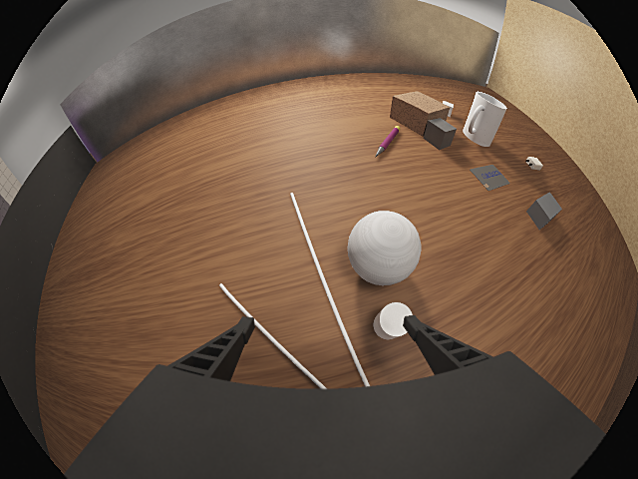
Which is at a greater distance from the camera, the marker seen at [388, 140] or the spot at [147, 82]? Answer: the spot at [147, 82]
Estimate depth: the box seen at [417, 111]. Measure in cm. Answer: 33.0 centimetres
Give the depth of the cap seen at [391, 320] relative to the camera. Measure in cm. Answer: 16.8 centimetres
